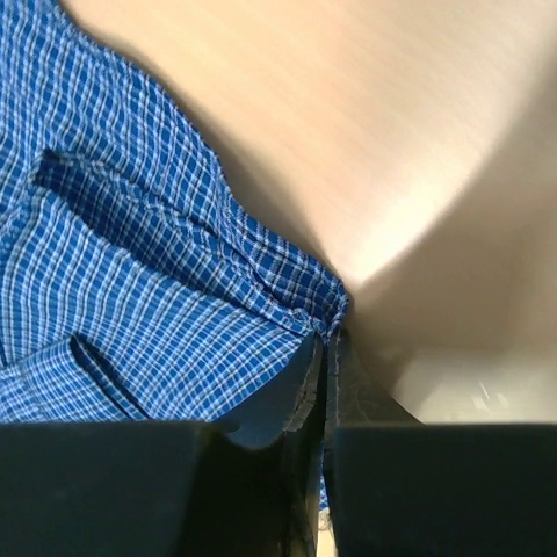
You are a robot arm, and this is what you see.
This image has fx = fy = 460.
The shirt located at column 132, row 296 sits 0.08 m from the gripper's fingertips.
